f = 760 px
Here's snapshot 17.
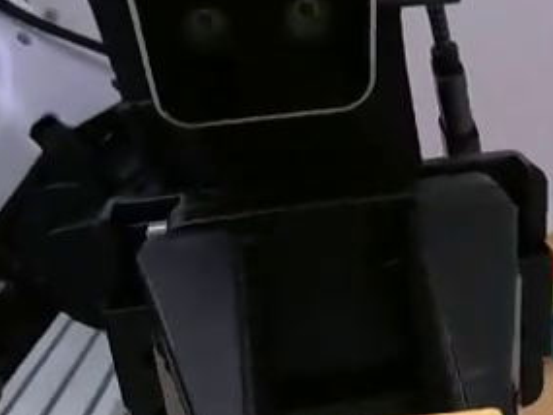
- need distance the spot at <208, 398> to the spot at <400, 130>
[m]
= 0.08
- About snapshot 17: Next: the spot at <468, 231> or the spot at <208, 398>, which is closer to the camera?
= spot at <208, 398>
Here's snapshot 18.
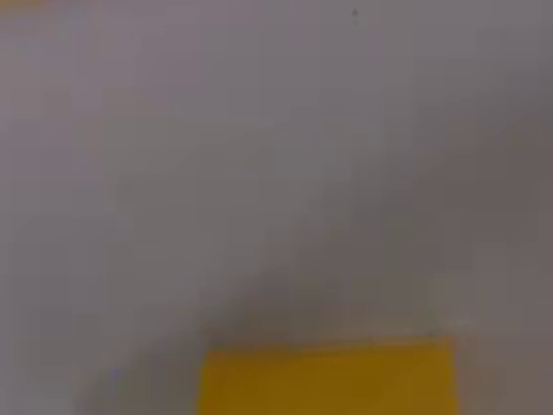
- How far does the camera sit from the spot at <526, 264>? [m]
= 0.09
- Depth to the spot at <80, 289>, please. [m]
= 0.09
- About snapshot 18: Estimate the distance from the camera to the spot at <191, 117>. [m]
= 0.08
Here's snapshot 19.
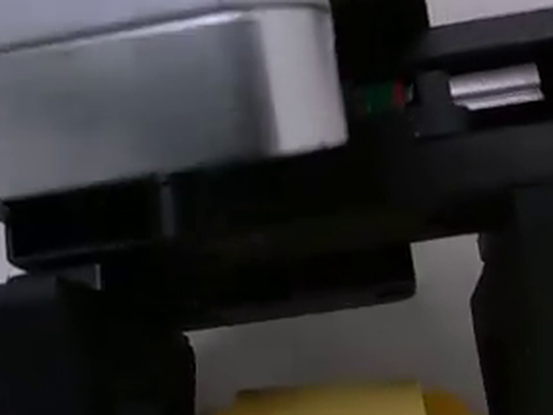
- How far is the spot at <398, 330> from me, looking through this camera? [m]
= 0.18
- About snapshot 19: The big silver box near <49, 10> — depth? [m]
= 0.05
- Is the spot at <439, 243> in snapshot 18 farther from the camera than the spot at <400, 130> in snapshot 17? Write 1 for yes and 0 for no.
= 0
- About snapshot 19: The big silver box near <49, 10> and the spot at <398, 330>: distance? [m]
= 0.14
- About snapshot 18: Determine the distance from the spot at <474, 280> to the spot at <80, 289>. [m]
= 0.05
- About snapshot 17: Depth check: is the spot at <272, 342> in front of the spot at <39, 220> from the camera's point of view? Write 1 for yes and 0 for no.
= 1
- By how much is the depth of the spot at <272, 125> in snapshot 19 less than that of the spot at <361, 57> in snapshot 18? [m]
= 0.02
